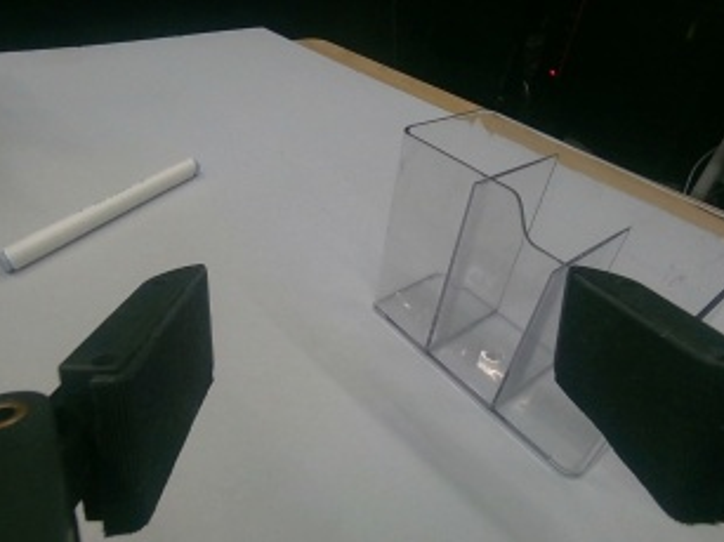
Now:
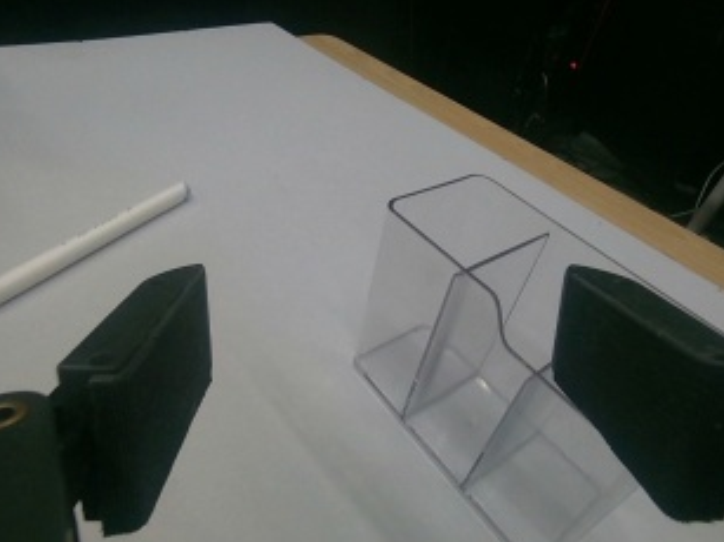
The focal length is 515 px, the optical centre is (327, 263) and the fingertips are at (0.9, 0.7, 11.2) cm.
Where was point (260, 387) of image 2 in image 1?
[284, 331]
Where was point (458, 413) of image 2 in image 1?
[481, 344]
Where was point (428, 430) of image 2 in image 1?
[452, 360]
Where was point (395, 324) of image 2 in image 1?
[410, 272]
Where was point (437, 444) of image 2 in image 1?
[463, 371]
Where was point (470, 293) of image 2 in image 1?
[492, 198]
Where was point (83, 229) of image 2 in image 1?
[100, 199]
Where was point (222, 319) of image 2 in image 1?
[241, 274]
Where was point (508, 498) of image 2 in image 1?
[538, 416]
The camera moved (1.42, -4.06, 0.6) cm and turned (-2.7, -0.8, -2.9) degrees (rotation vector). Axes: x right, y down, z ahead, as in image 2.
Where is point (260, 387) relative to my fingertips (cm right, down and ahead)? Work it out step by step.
Same point in image 1: (284, 331)
Lens distortion: small
Without the rotation = (284, 331) rotated by (2.7, 0.8, 2.9) degrees = (289, 304)
Shift in y = 304 − 387 = -83 px
Pixels from centre = 304 − 263 = 41 px
Depth = (focal length × move down − pixels from centre × move ahead) ÷ shift = (515 × (-4.06) − 41 × 0.6) ÷ (-83) = (-2090.9 − 24.6) ÷ (-83) = -2115.5 ÷ (-83) = 25.5 cm
Right of the camera = (x − centre x) × depth ÷ focal length = (260 − 327) × 25.5 ÷ 515 = -3.3 cm
Down from the camera = (y − centre y) × depth ÷ focal length = (387 − 263) × 25.5 ÷ 515 = 6.1 cm
From the fingertips = (right, down, depth) − fingertips = (-3.3, 6.1, 25.5) − (0.9, 0.7, 11.2) = (-4.2, 5.4, 14.3) cm
Would the fingertips close on that exact spot? no
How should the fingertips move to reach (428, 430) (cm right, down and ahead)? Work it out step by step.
Same point in image 1: (452, 360)
Lens distortion: small
Without the rotation = (452, 360) rotated by (2.7, 0.8, 2.9) degrees = (454, 342)
Shift in y = 342 − 430 = -88 px
Pixels from centre = 342 − 263 = 79 px
Depth = (focal length × move down − pixels from centre × move ahead) ÷ shift = (515 × (-4.06) − 79 × 0.6) ÷ (-88) = (-2090.9 − 47.4) ÷ (-88) = -2138.3 ÷ (-88) = 24.3 cm
Right of the camera = (x − centre x) × depth ÷ focal length = (428 − 327) × 24.3 ÷ 515 = 4.8 cm
Down from the camera = (y − centre y) × depth ÷ focal length = (430 − 263) × 24.3 ÷ 515 = 7.9 cm
From the fingertips = (right, down, depth) − fingertips = (4.8, 7.9, 24.3) − (0.9, 0.7, 11.2) = (3.9, 7.2, 13.1) cm
Would the fingertips close on that exact spot? no
